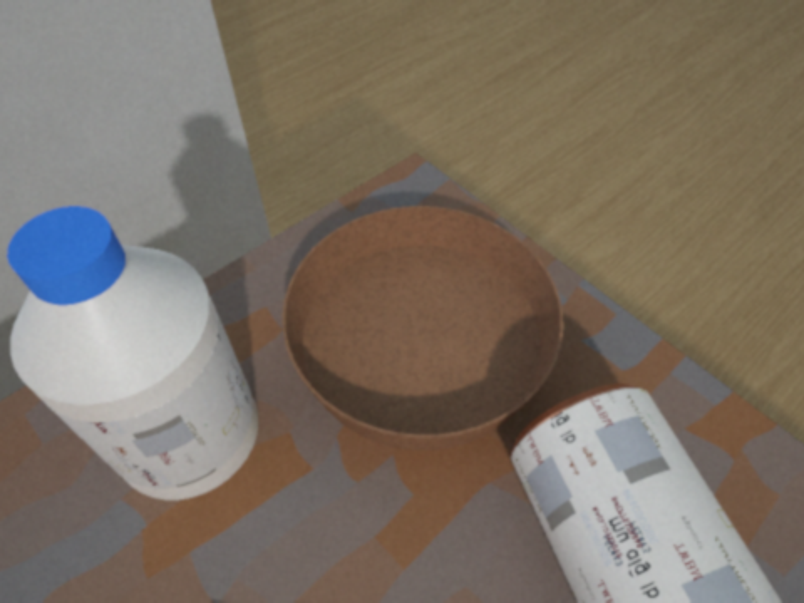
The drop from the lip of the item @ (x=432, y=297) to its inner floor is 26 mm.
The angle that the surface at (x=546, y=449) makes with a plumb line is 38°.
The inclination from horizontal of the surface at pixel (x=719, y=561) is 14°.
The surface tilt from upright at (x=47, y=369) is 37°.
